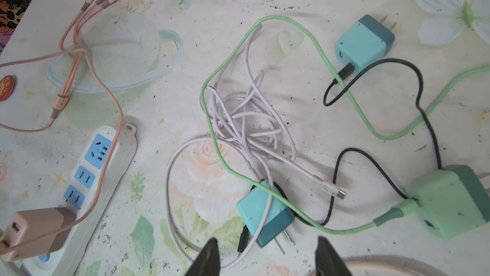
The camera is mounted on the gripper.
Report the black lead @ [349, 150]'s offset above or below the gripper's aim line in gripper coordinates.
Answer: Down by 0.034 m
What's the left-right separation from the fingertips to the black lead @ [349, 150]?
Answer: Right by 0.087 m
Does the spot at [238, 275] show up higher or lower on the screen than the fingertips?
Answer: Lower
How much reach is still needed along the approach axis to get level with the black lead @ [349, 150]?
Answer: 0.125 m
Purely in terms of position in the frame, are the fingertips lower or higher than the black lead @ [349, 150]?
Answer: Lower
